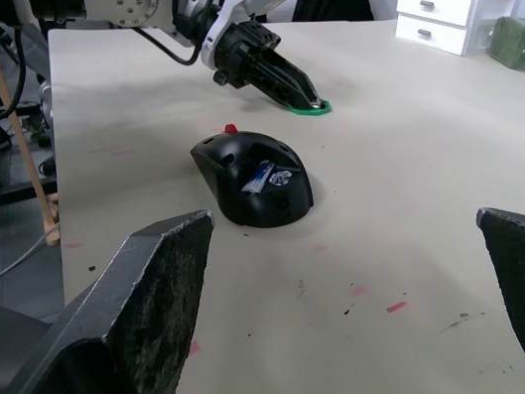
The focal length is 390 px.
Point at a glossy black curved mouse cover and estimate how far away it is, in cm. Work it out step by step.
Position in the image: (227, 158)
Edges: (216, 197), (297, 157)
Size in pixels = √((297 - 216)² + (197 - 157)²) = 90 px
Physical size ≈ 5.9 cm
Distance = focal length × physical size / size in pixels = 390 × 5.9 / 90 = 25.6 cm
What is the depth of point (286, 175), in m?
0.245
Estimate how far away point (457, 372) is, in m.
0.155
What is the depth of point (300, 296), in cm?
18.7
